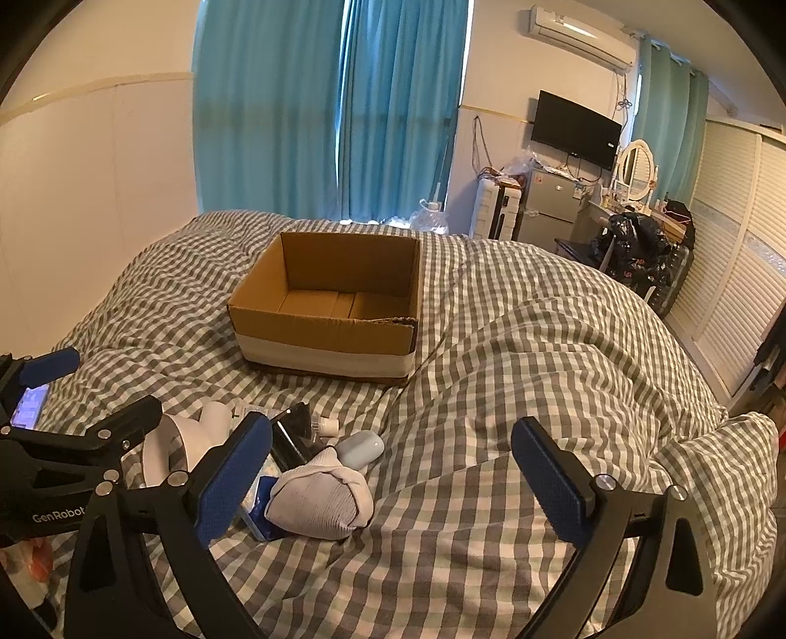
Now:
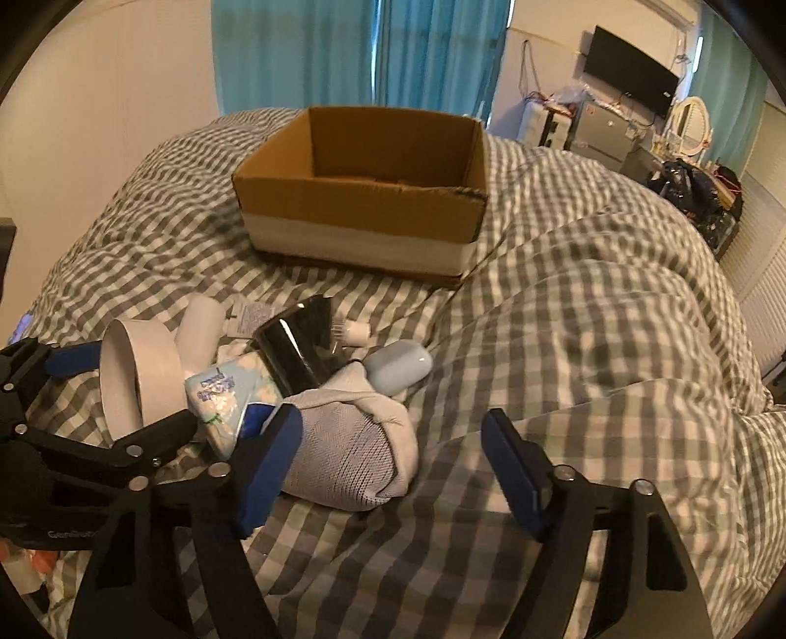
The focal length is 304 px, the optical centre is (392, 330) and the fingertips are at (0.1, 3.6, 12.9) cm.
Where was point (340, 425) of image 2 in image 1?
[322, 486]
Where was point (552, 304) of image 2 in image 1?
[469, 395]
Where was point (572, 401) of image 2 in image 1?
[476, 463]
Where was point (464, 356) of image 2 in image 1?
[405, 439]
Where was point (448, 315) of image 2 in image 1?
[397, 409]
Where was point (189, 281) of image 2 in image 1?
[199, 387]
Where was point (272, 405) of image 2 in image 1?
[276, 477]
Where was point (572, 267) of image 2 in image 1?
[490, 362]
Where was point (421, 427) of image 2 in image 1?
[378, 489]
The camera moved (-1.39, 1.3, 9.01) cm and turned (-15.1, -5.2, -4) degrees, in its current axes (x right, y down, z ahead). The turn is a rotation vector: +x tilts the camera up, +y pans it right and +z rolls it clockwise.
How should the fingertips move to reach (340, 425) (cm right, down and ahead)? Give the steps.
Match in image 1: (322, 486)
Lens distortion: too large to triangulate
Estimated depth ≈ 11.7 cm
Right of the camera ≈ -2.1 cm
Down from the camera ≈ 3.8 cm
Offset = (right, down, depth) − fingertips = (-2.1, 3.8, 11.7) − (0.1, 3.6, 12.9) = (-2.2, 0.2, -1.2) cm
Would closing now pinch that exact spot? maybe
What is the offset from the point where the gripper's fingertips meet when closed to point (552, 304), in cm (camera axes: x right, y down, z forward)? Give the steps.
Match in image 1: (469, 395)
Lens distortion: too large to triangulate
Estimated depth ≈ 19.2 cm
Right of the camera ≈ 11.2 cm
Down from the camera ≈ -1.8 cm
Offset = (right, down, depth) − fingertips = (11.2, -1.8, 19.2) − (0.1, 3.6, 12.9) = (11.1, -5.4, 6.3) cm
Would closing now pinch that exact spot? no
